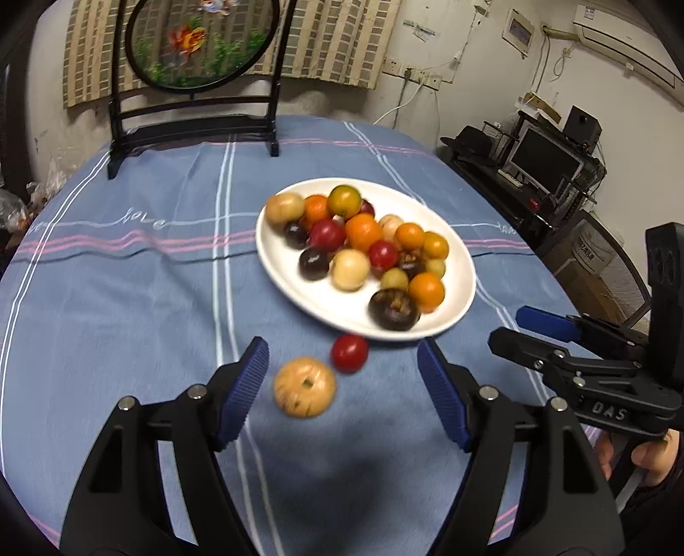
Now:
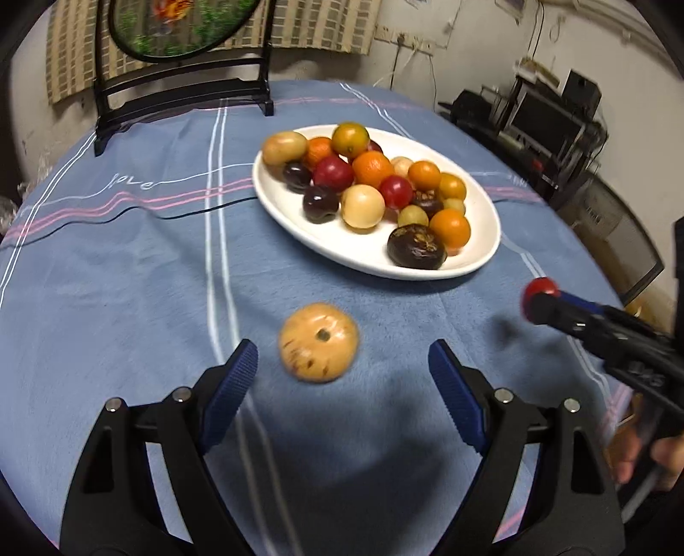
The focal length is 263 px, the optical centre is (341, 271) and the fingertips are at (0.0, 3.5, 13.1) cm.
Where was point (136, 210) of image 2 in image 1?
[149, 253]
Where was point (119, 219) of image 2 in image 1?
[133, 258]
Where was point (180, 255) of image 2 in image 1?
[192, 303]
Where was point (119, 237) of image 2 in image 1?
[134, 275]
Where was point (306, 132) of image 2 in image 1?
[306, 187]
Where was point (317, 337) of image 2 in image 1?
[303, 384]
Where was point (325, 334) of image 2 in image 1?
[310, 382]
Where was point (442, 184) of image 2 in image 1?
[426, 244]
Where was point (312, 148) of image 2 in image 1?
[311, 207]
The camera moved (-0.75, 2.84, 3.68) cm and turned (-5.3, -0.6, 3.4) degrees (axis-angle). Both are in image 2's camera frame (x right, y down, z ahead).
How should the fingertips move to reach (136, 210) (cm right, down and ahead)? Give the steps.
Match in image 1: (149, 253)
Lens distortion: too large to triangulate
Depth ≈ 18.6 cm
Right of the camera ≈ -19.3 cm
Down from the camera ≈ -5.7 cm
From the fingertips = (right, down, depth) - fingertips = (-19.3, -5.7, 18.6) - (0.0, 3.5, 13.1) = (-19.3, -9.2, 5.5) cm
Would closing now pinch that exact spot? no
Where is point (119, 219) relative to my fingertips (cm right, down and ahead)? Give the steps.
Match in image 1: (133, 258)
Lens distortion: too large to triangulate
Depth ≈ 18.0 cm
Right of the camera ≈ -21.2 cm
Down from the camera ≈ -5.0 cm
From the fingertips = (right, down, depth) - fingertips = (-21.2, -5.0, 18.0) - (0.0, 3.5, 13.1) = (-21.2, -8.5, 4.9) cm
Would closing now pinch that exact spot? no
